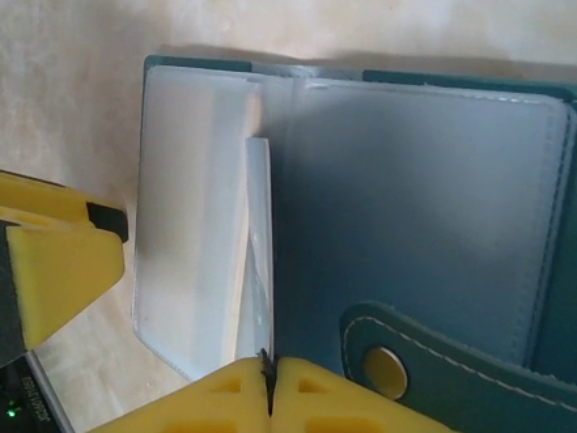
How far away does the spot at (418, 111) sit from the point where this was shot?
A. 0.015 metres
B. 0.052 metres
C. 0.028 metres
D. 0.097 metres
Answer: D. 0.097 metres
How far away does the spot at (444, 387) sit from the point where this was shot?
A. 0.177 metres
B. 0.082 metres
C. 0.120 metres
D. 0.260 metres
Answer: B. 0.082 metres
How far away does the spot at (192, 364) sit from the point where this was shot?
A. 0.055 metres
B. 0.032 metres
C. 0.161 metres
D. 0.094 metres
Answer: C. 0.161 metres
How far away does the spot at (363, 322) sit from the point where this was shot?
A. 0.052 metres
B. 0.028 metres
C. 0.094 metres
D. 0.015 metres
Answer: C. 0.094 metres
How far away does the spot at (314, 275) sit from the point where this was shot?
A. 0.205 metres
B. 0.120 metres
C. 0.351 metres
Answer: B. 0.120 metres
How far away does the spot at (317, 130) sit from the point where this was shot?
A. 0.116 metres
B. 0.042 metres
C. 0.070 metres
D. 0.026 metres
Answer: A. 0.116 metres
